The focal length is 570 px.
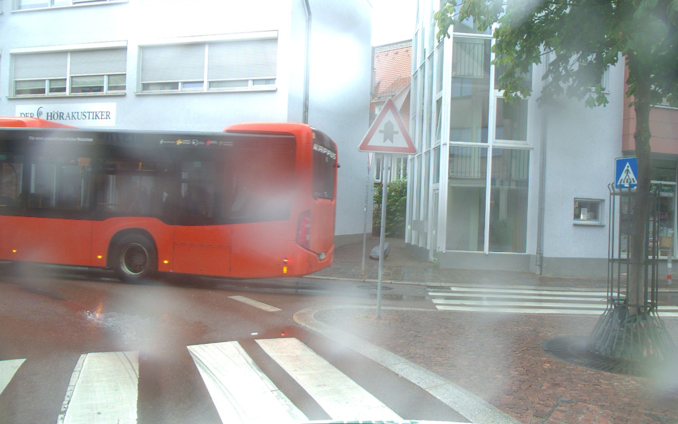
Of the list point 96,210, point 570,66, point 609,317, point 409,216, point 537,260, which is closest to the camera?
point 609,317

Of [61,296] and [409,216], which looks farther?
[409,216]

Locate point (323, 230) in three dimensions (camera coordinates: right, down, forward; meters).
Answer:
(-0.37, 0.38, 10.23)

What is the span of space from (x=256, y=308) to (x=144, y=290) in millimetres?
2535

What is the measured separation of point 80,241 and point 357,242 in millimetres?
12690

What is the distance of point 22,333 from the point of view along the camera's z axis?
439 inches

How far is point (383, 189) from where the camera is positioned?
95.8ft

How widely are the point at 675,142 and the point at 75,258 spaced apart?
15666 mm

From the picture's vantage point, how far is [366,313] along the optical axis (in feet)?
26.7

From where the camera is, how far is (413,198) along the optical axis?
2112 cm

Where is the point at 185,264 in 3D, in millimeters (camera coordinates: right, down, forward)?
(-2956, 990, 10589)

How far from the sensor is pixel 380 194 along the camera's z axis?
26.8m

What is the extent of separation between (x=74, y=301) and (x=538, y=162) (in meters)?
12.3

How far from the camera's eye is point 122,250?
10846mm

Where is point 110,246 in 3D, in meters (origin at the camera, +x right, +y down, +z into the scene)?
(-4.47, 0.70, 10.88)

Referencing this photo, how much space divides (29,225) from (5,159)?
6.69 feet

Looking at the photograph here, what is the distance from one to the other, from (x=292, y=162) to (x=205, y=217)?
10.9 ft

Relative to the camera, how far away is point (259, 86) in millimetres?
16311

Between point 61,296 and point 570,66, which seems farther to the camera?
point 61,296

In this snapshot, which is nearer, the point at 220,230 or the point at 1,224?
the point at 220,230

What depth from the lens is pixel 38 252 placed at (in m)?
11.2

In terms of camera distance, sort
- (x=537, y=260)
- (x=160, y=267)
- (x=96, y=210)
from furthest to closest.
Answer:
(x=537, y=260), (x=96, y=210), (x=160, y=267)

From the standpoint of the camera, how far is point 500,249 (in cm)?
1864
